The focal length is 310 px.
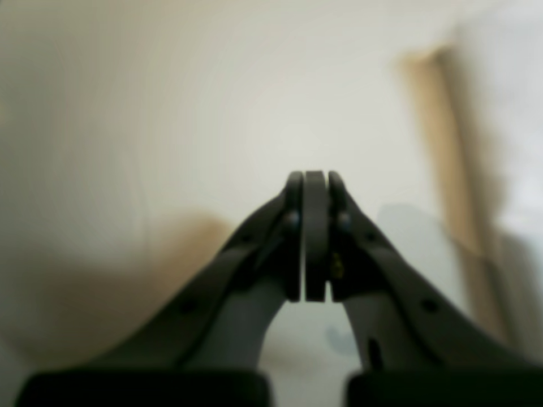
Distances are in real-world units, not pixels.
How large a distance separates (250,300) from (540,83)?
6.82 inches

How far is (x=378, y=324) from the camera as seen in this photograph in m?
0.072

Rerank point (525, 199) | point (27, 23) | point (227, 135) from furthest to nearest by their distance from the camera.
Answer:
point (27, 23)
point (227, 135)
point (525, 199)

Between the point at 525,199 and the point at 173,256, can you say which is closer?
the point at 525,199

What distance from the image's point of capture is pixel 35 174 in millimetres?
305

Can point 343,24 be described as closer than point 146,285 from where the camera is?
Yes

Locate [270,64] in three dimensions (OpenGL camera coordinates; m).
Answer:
(0.000, 0.090, -0.202)

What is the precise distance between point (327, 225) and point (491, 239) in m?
0.113

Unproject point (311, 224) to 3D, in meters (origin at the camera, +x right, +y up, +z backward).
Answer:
(0.013, -0.007, -0.096)

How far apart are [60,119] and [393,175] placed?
0.922ft

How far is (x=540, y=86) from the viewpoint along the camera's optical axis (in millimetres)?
137

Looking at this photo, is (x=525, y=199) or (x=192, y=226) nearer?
(x=525, y=199)

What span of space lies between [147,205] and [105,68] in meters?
0.116

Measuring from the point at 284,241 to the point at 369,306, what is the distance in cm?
3.0

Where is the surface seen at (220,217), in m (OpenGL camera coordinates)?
(-0.035, -0.010, -0.222)

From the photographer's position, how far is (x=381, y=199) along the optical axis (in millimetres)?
172

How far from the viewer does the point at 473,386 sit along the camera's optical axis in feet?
0.112

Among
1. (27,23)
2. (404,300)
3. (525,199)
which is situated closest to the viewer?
(404,300)

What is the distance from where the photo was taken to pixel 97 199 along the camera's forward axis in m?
0.274

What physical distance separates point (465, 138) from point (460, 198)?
1.28 inches

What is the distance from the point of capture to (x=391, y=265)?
0.237 ft

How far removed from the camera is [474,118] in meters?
0.151

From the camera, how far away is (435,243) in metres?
0.160
